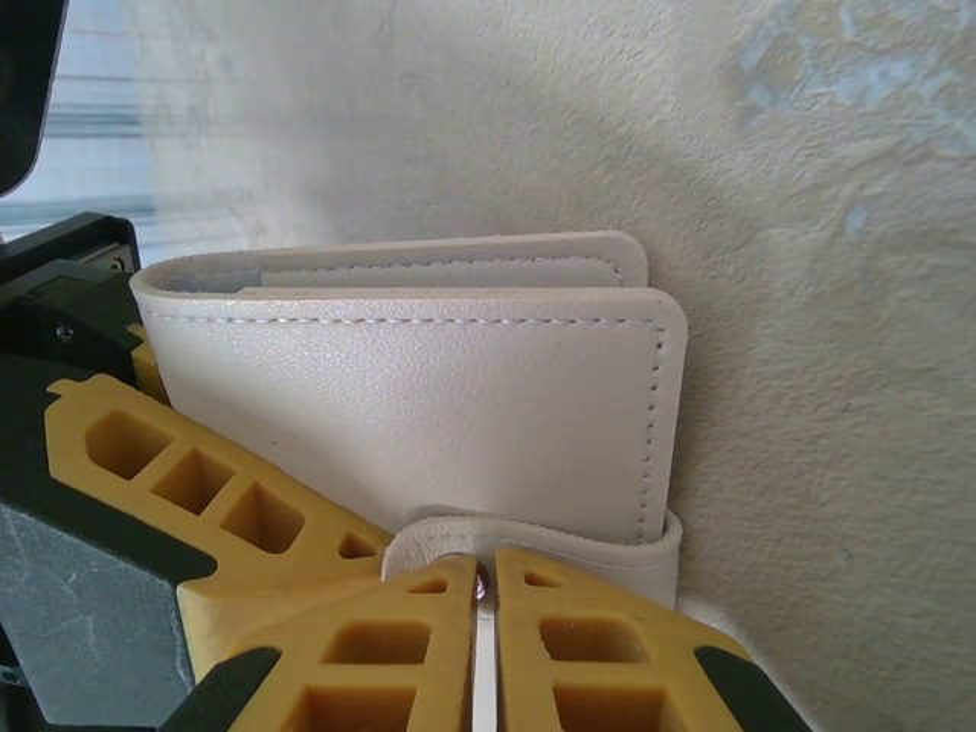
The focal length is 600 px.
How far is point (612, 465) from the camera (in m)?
0.082
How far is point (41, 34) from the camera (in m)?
0.089
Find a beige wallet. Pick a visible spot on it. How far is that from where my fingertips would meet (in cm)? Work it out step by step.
Where the fingertips would meet: at (488, 578), depth ≈ 9.4 cm
Beige wallet: at (476, 392), depth ≈ 8.1 cm
Forward = object depth - fingertip depth = 8.1 - 9.4 = -1.3 cm
Right of the fingertips ≈ -0.2 cm
Down from the fingertips ≈ -3.0 cm
Distance = √(forward² + right² + down²) = √((-1.3)² + (-0.2)² + (-3.0)²) = 3.3 cm
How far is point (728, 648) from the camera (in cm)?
6.4
